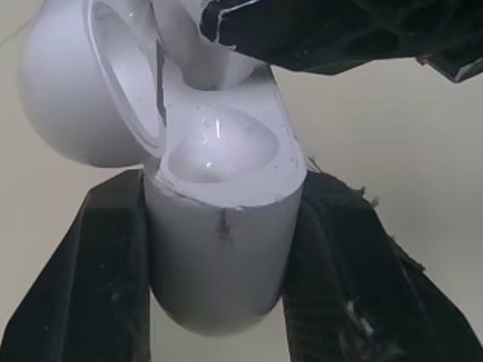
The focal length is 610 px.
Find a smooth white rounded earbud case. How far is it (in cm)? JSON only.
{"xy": [111, 103], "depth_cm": 7.2}
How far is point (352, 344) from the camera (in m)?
0.062
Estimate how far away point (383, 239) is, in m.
0.070
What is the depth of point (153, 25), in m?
0.091
